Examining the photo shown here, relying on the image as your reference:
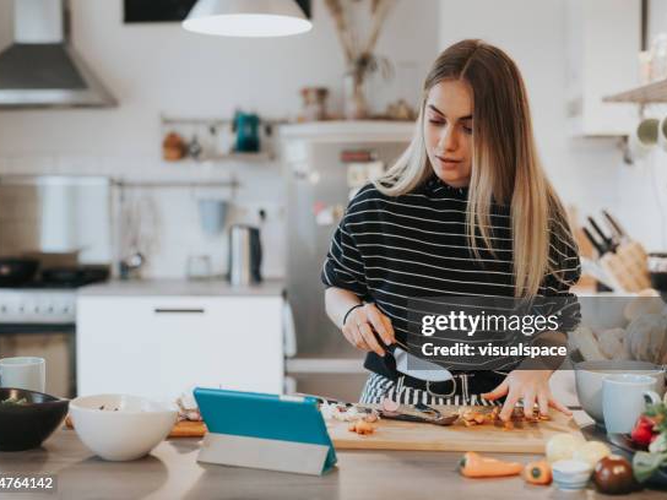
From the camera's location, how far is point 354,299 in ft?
7.30

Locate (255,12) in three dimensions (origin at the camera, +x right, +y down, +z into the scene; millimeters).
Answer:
(-207, -631, 2581)

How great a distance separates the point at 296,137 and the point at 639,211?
1599 millimetres

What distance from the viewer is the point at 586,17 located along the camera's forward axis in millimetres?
4025

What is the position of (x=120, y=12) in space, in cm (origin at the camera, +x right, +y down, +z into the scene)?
(-112, -125, 510)

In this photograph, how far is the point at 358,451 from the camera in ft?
5.62

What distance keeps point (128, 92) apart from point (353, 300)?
129 inches

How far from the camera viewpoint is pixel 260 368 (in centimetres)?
443

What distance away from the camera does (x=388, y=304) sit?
7.28 feet

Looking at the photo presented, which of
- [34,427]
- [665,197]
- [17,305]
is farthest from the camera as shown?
[17,305]

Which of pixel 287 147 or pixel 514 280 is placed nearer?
pixel 514 280

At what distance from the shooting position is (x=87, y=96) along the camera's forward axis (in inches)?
188

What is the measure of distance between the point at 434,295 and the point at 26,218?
142 inches

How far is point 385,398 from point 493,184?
20.7 inches

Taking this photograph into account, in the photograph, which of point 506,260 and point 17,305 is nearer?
point 506,260

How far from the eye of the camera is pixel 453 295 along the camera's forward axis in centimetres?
217

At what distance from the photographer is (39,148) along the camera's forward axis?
5.21 m

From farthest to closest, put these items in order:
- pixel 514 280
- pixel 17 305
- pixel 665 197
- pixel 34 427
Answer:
1. pixel 17 305
2. pixel 665 197
3. pixel 514 280
4. pixel 34 427

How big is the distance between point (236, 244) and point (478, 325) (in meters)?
2.62

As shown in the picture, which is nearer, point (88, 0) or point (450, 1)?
point (450, 1)

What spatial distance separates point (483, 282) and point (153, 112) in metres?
3.33

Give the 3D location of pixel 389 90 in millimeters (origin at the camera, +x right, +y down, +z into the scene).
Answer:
(289, -830, 5026)

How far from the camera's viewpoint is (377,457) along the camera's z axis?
66.0 inches
